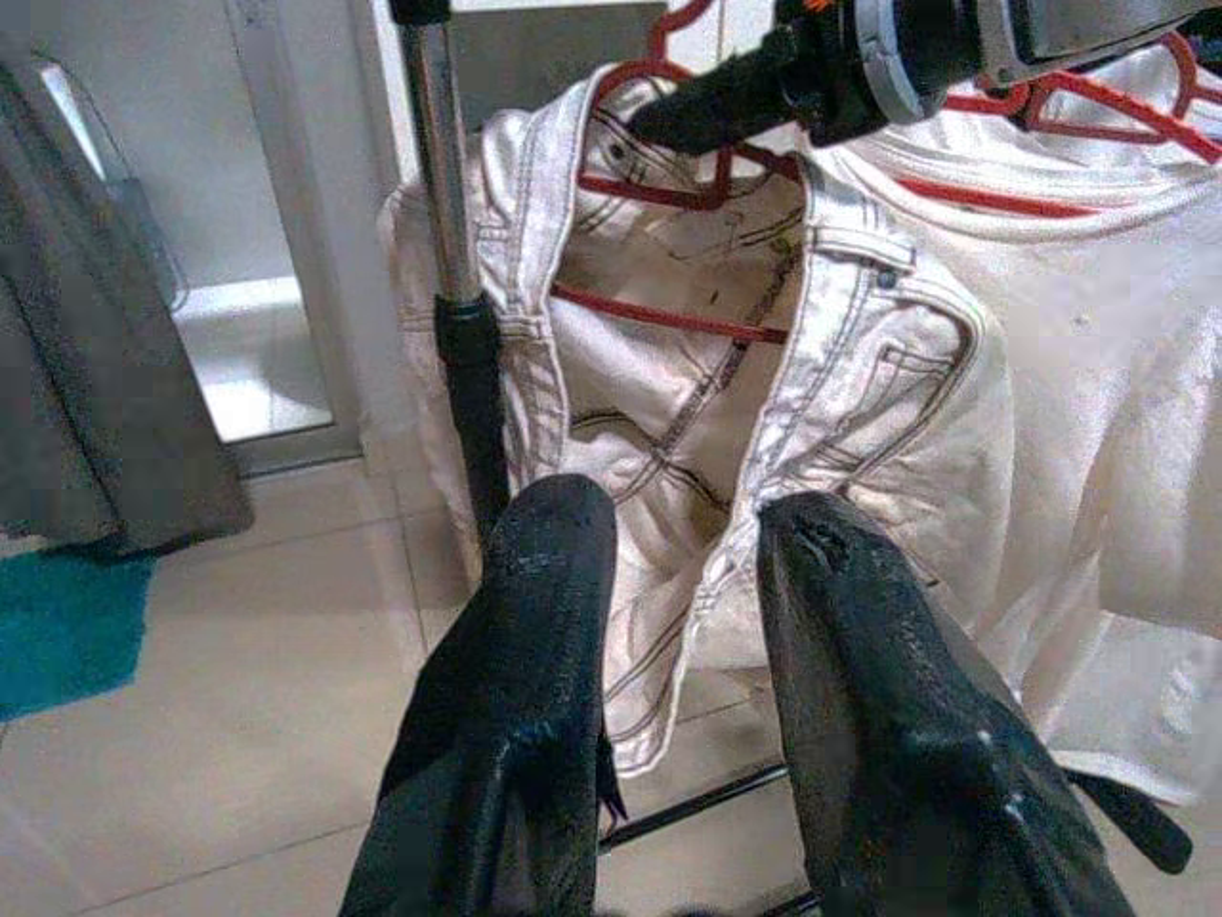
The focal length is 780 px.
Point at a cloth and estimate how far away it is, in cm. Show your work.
Position in the image: (881, 405)
Endpoints: (511, 464), (966, 295)
Span in pixels = √((966 − 511)² + (464 − 295)²) = 485 px
Physical span ≈ 23.8 cm
Distance = focal length × physical span / span in pixels = 780 × 23.8 / 485 = 38.3 cm
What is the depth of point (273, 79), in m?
1.041
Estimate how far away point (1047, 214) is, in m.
0.431
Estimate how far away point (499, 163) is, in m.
0.368
